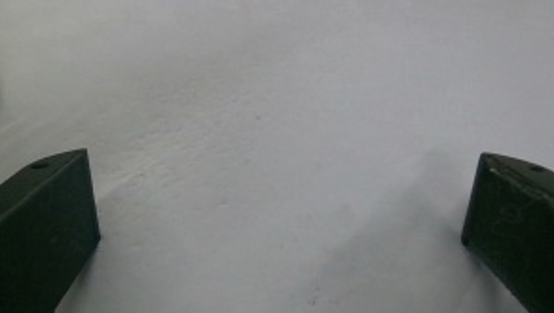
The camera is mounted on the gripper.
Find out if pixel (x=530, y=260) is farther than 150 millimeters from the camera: no
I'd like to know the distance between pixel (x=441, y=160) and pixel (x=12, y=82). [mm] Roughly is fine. 123 millimeters or so.
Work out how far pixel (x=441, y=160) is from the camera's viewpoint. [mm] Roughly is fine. The depth is 115 millimeters.
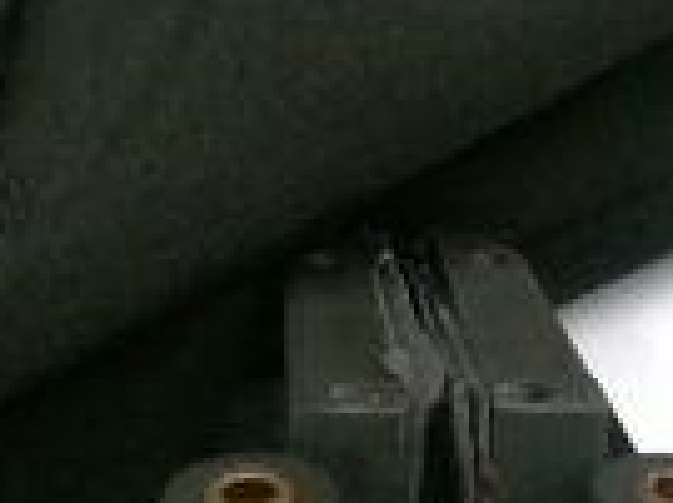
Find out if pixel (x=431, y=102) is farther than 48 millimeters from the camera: yes
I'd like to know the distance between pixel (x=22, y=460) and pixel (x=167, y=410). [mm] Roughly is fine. 14 millimeters or so.
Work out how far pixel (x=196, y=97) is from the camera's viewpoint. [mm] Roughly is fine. The depth is 90 millimeters.
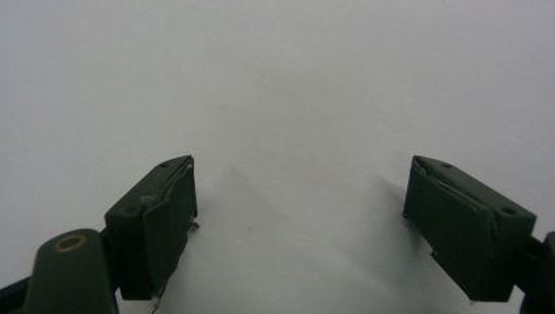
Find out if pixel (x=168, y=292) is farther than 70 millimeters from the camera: yes
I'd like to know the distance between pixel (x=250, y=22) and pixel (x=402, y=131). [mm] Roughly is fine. 103 millimeters or so.
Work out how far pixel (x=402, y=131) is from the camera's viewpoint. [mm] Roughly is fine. The depth is 127 millimeters.
